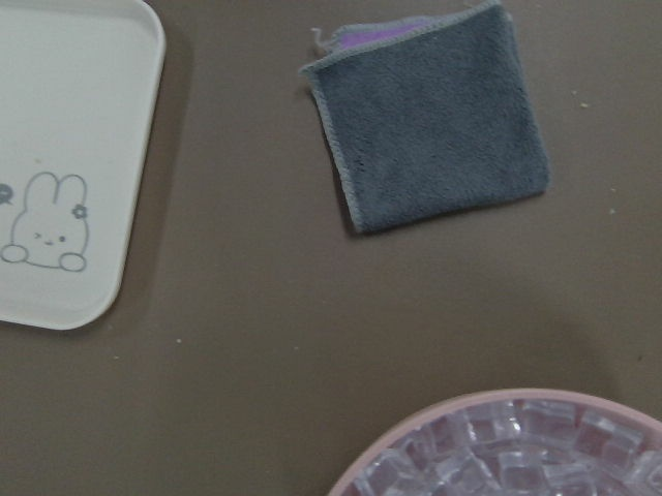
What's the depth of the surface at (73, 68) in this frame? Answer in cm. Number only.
32
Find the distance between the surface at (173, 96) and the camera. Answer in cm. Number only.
32
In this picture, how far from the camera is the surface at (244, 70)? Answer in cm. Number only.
31
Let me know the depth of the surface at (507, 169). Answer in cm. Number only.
29
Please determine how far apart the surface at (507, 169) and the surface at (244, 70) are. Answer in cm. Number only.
18
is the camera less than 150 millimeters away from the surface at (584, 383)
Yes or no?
No.
